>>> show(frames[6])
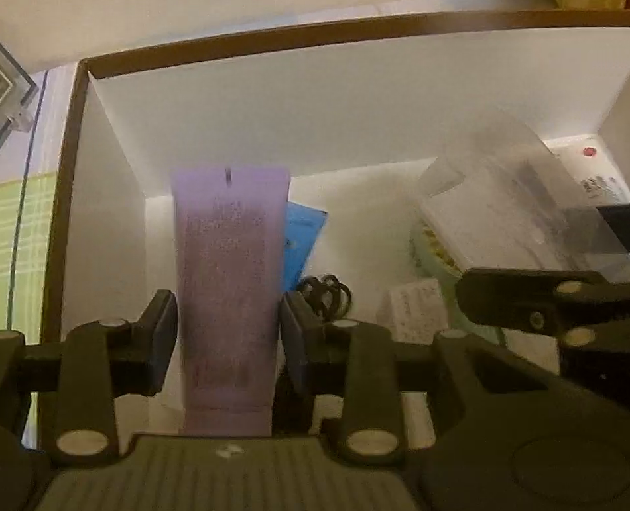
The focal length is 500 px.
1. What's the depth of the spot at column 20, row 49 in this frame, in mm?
About 325 millimeters from the camera.
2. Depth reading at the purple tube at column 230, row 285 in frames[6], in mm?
Around 150 millimeters.
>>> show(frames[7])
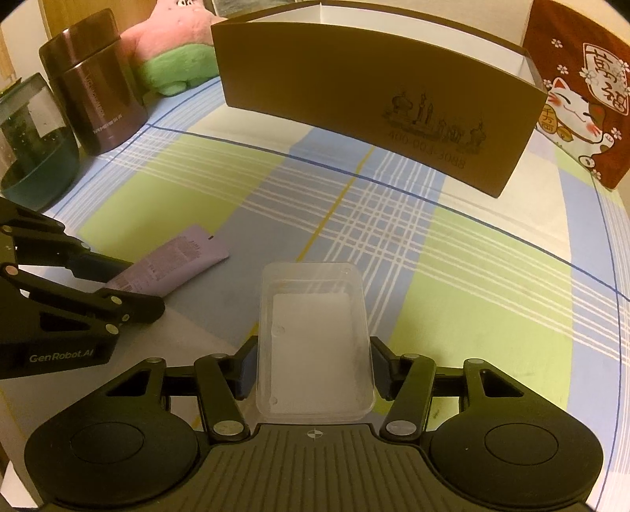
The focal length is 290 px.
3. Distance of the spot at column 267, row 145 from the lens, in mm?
It's roughly 275 millimeters from the lens.
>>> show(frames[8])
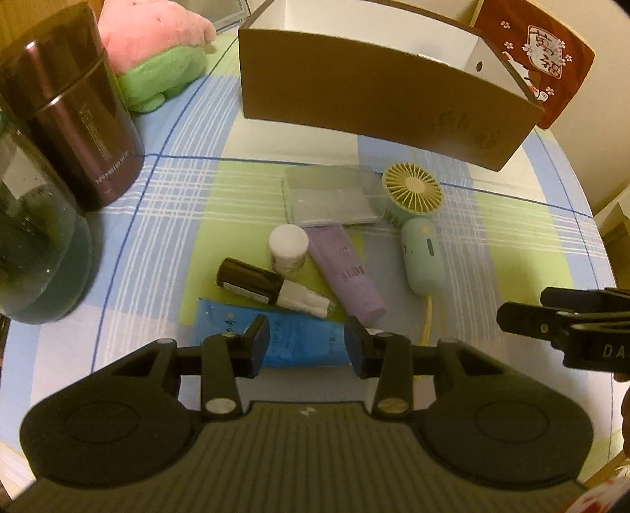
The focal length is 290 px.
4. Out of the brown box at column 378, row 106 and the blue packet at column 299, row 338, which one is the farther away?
The brown box, by depth.
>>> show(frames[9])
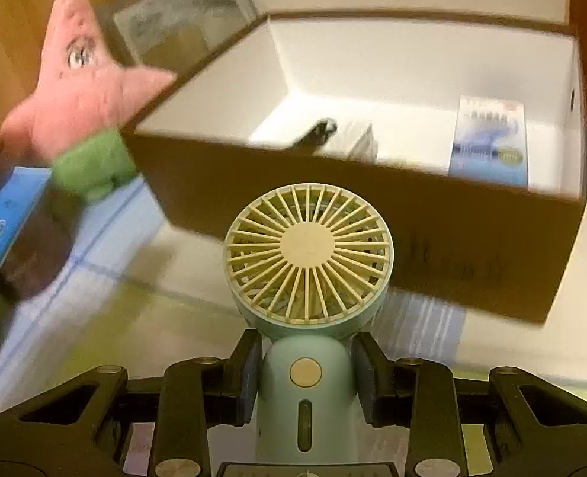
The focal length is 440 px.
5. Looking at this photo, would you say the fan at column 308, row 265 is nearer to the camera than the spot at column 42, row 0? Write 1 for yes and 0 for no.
1
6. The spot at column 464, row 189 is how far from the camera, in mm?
Roughly 212 millimeters.
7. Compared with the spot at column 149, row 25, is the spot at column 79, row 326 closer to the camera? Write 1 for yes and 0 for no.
1
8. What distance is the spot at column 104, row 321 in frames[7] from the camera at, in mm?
It's about 118 millimeters away.
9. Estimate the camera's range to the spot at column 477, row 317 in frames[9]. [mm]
The depth is 281 millimeters.
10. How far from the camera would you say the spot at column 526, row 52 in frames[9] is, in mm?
349 millimeters or so.
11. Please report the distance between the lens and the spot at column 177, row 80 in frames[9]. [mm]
I'd say 383 millimeters.
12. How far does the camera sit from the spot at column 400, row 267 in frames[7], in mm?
Depth: 197 millimeters.
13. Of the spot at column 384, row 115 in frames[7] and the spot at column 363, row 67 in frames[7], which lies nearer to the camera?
Should be the spot at column 363, row 67 in frames[7].
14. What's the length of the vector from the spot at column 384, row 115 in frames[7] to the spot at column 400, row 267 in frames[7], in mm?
I'd say 144 millimeters.
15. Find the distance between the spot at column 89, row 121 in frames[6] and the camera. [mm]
Roughly 195 millimeters.
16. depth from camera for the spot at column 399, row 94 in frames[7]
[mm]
It's roughly 208 millimeters from the lens.
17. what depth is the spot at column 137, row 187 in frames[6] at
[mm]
Maybe 271 millimeters.
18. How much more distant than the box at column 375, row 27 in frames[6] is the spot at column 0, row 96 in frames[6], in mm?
Estimated 87 millimeters.
